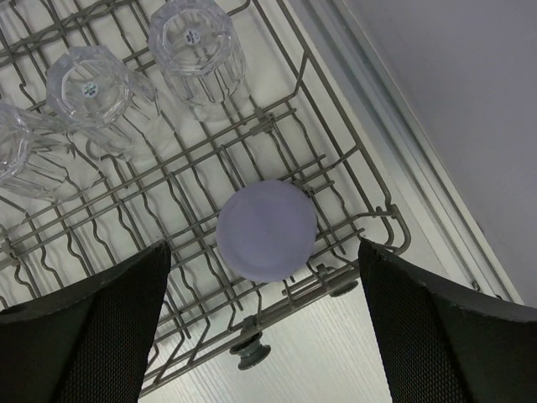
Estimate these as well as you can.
Q1. From the tips of the fingers, how far forward along the approach axis is the dish rack at x=297, y=134?
(A) 192 mm
(B) 373 mm
A1. (A)

Q2. How far to the side of the end effector does the dish rack at x=297, y=134 lie?
(A) right 35 mm
(B) left 35 mm
A2. (A)

